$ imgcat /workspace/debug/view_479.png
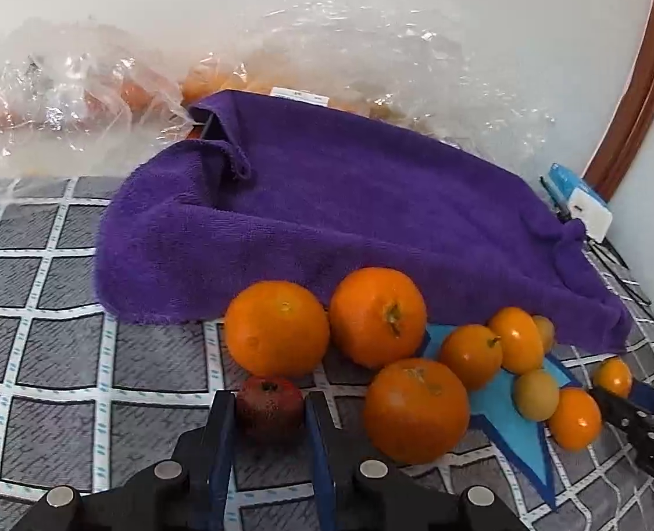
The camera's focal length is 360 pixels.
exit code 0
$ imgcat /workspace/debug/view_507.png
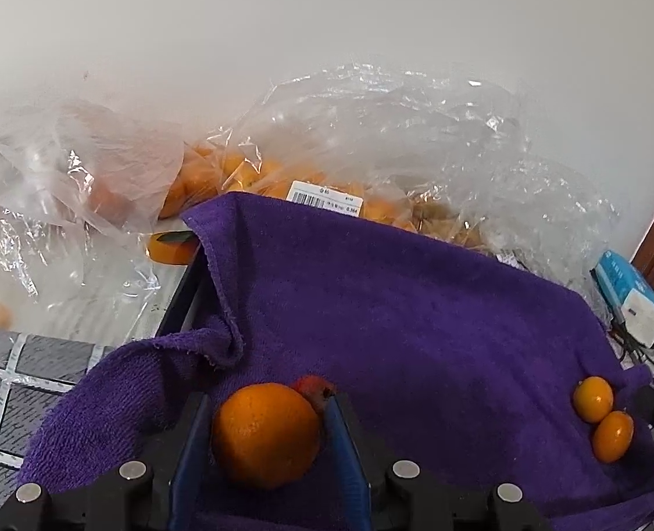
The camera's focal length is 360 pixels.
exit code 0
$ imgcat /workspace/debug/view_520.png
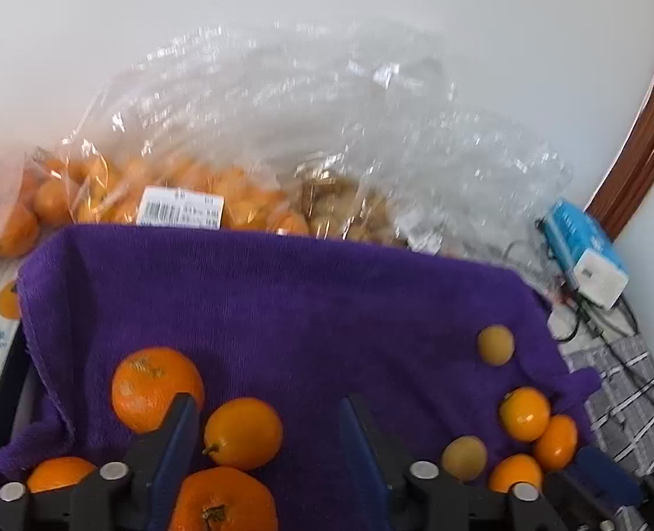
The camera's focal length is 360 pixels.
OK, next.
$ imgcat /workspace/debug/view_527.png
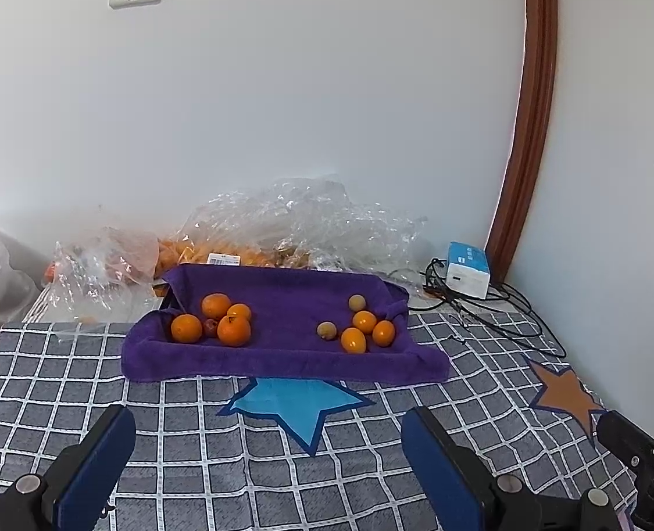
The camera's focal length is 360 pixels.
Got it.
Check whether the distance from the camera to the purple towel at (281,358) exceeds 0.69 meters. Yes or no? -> No
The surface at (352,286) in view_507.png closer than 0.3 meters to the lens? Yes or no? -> Yes
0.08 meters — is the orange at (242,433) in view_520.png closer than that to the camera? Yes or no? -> No
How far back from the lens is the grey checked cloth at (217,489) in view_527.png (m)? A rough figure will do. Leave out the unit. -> 0.26
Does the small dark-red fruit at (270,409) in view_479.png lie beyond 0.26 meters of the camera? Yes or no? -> No
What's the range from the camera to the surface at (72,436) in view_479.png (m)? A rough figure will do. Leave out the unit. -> 0.09
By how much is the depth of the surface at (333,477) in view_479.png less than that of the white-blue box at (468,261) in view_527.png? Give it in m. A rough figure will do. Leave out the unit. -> 0.61
